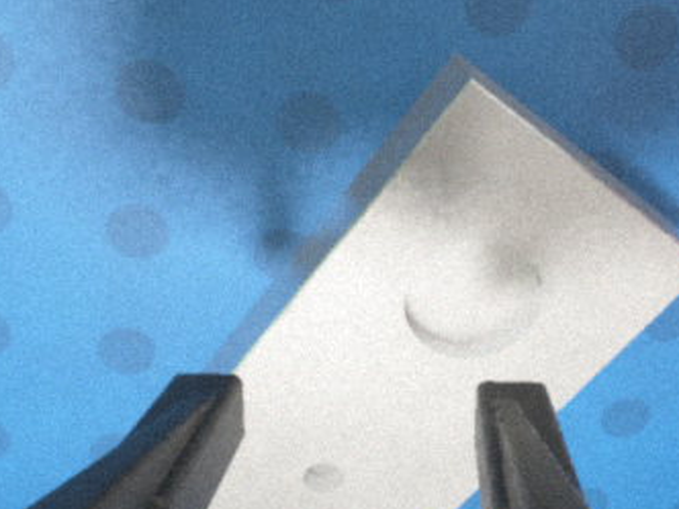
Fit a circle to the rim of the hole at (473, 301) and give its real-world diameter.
2.7 centimeters

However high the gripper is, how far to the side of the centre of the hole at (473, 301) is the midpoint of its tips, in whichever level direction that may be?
2.3 centimeters

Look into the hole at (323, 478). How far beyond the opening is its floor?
0.5 centimeters

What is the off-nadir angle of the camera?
29 degrees

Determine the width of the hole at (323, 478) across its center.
0.9 centimeters

